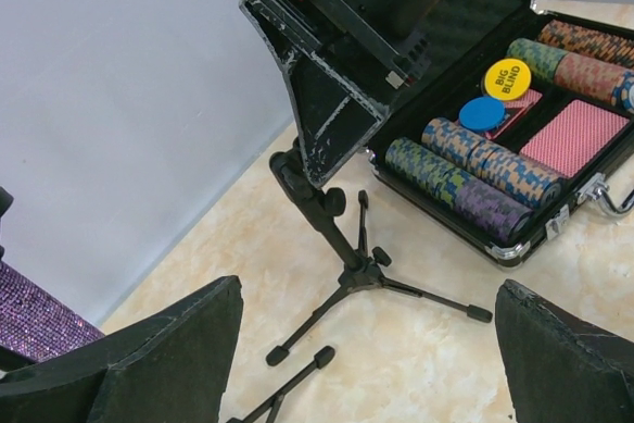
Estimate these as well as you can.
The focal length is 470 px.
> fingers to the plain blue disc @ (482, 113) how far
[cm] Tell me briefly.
Approximately 42.2 cm.
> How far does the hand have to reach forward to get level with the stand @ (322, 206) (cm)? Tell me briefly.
About 16.5 cm along the axis.
